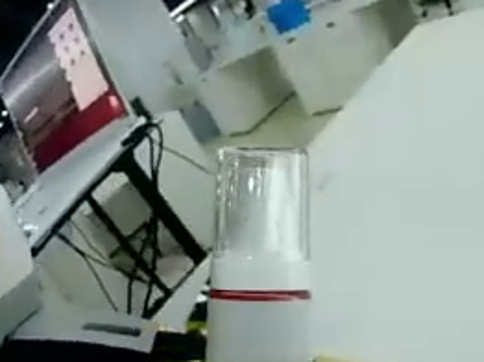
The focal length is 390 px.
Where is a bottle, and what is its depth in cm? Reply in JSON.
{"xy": [259, 300], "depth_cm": 10.2}
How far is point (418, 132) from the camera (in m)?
0.49
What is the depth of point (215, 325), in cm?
10.3
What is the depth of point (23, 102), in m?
0.64
